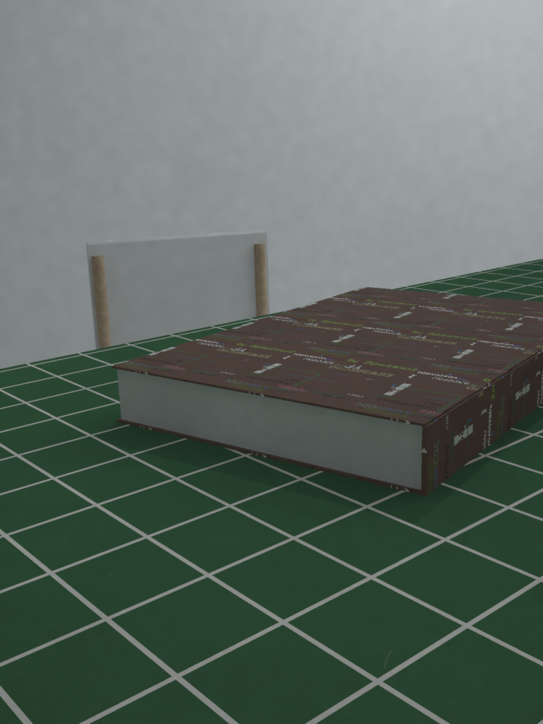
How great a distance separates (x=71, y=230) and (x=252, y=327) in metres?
2.103

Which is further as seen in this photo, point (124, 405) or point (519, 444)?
point (124, 405)

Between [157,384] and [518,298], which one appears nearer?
[157,384]

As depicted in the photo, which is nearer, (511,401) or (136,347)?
(511,401)

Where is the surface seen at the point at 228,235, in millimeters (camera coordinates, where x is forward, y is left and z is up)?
(1931, 101, 296)

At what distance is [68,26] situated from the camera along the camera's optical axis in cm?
233.2

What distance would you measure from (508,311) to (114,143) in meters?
2.131

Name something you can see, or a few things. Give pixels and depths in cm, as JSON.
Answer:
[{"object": "book", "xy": [352, 384], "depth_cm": 36.3}]

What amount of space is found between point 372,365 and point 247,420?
6.9 centimetres

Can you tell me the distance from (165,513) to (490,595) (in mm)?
123

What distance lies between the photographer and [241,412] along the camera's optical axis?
1.201 feet

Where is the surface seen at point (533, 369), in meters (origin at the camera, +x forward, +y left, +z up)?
(0.402, -0.127, -0.004)

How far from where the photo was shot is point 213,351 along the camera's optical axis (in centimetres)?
42.9

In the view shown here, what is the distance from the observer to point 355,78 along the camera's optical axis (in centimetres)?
264.4

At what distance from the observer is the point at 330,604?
0.245 metres

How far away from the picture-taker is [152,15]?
2398mm

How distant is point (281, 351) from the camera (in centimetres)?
42.5

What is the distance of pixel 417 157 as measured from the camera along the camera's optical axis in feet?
9.113
